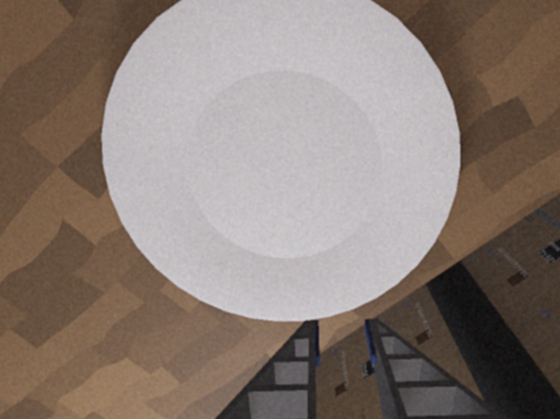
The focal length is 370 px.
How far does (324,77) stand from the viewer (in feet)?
0.89

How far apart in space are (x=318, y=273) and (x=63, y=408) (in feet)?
1.06

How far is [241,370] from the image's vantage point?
1.278 feet

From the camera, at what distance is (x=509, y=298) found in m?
0.66

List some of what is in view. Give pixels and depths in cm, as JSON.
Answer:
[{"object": "plate", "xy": [280, 147], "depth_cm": 29.3}]

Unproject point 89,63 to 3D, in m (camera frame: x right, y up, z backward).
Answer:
(-0.134, 0.104, -0.286)

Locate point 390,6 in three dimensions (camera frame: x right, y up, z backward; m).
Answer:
(0.077, 0.140, -0.253)

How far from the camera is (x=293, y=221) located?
0.32 meters

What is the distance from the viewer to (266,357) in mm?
381

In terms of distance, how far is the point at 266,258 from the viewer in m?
0.33

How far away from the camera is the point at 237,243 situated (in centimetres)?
32.8

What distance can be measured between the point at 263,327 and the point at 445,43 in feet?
0.96

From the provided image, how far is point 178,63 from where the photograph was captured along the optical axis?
0.879 feet
